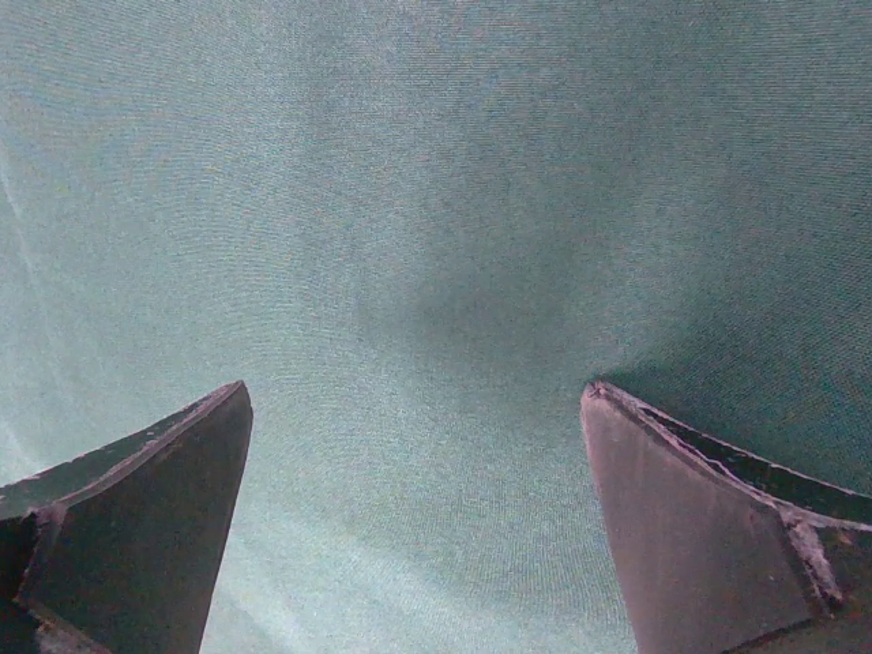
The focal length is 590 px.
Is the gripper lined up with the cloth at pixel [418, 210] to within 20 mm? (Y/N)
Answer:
N.
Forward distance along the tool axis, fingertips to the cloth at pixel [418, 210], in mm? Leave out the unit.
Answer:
34
